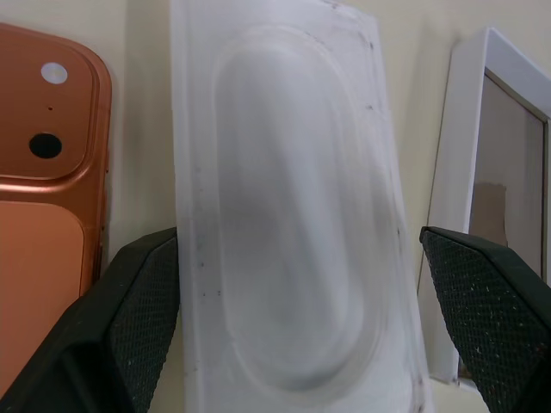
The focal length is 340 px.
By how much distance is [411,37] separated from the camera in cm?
16.6

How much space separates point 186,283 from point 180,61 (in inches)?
2.61

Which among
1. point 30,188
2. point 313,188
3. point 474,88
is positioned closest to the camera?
point 30,188

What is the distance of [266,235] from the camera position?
106 millimetres

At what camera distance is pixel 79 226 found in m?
0.08

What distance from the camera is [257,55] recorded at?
115 millimetres

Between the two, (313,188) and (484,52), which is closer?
(313,188)

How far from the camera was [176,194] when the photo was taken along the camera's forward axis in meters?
0.09

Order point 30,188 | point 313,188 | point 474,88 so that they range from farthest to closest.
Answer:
point 474,88 → point 313,188 → point 30,188

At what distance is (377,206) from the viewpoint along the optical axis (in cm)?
12.7

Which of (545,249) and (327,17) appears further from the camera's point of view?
(545,249)

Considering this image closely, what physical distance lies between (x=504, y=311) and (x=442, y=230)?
3.7 centimetres

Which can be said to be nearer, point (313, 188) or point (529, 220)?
point (313, 188)

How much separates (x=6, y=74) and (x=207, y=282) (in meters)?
0.07

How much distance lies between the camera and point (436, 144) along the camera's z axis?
6.55 inches

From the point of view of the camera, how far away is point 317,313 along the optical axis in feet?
0.36

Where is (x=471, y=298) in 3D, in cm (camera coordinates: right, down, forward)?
(4.4, 2.1, 7.6)

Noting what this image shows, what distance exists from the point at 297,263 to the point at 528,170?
182 millimetres

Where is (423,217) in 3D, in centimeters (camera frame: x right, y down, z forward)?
(6.3, 0.4, 14.5)

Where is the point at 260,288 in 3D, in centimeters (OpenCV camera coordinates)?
(-0.5, 2.4, 10.1)

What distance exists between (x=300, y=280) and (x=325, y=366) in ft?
0.09

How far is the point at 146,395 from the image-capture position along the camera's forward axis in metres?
0.07
